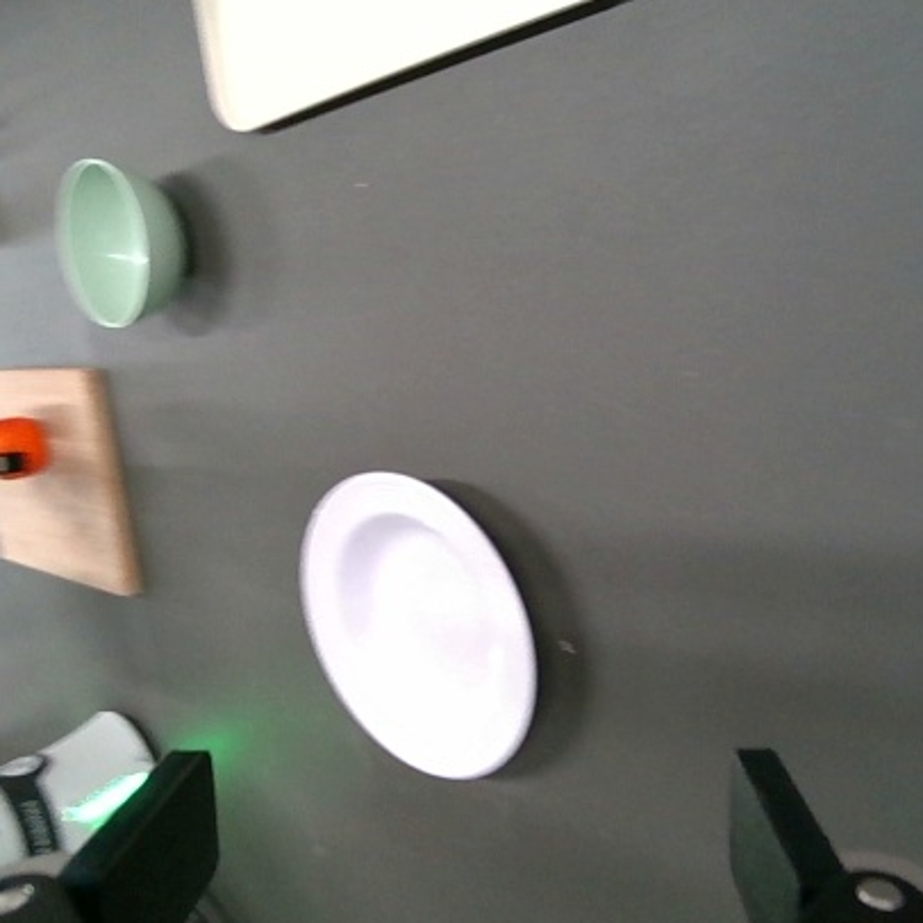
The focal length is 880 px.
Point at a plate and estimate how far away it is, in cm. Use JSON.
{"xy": [412, 603], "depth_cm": 63.7}
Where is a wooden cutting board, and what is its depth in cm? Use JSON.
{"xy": [60, 521], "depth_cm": 99.0}
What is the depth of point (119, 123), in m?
0.761
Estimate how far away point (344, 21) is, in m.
0.565
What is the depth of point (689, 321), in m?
0.464
